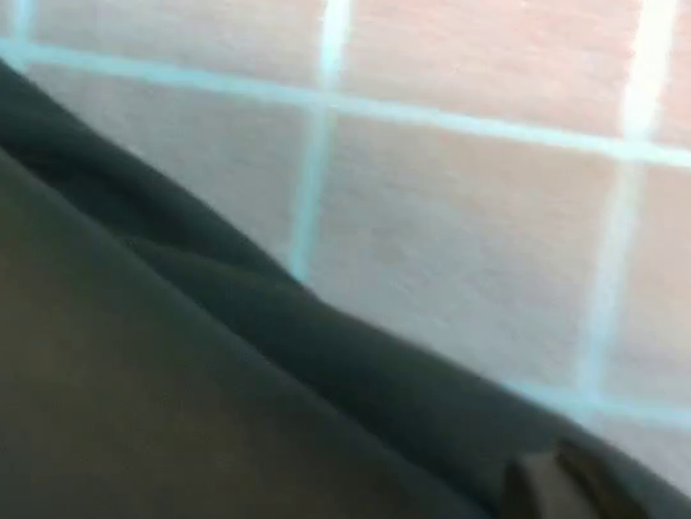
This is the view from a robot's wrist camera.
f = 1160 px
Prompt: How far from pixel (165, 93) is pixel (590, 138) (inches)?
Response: Best guess: 2.8 inches.

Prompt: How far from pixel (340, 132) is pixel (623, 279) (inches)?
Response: Best guess: 2.1 inches.

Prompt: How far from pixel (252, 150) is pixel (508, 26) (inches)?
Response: Best guess: 1.9 inches.

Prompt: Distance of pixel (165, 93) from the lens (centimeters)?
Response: Pixel (165, 93) sits about 19.3 centimeters away.

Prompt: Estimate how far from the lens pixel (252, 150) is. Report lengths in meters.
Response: The camera is 0.195 meters from pixel (252, 150).

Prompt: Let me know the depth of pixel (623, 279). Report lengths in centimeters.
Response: It's about 20.2 centimeters away.

